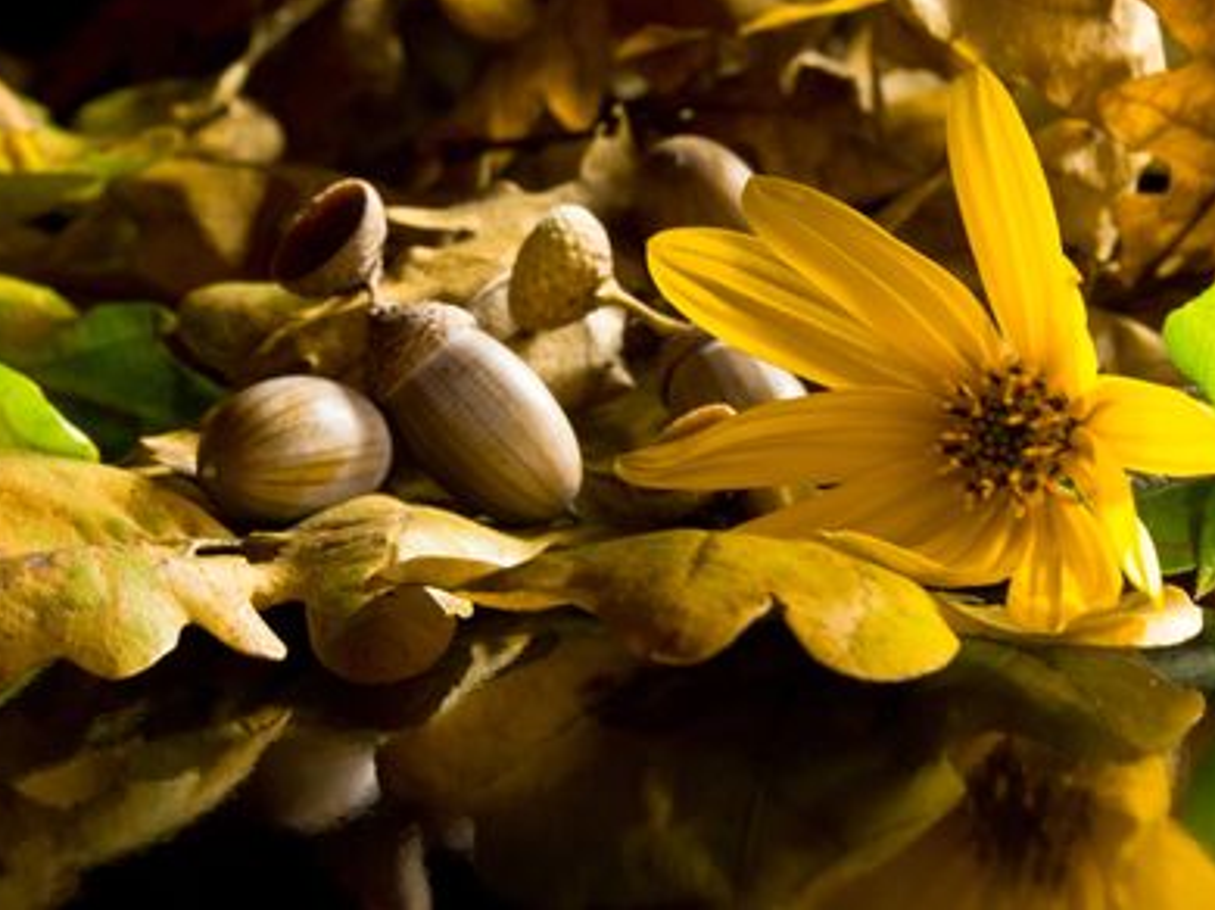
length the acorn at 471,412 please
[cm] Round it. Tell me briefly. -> 3 centimeters or so.
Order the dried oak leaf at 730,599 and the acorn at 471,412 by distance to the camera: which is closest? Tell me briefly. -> The dried oak leaf.
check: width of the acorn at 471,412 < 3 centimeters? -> yes
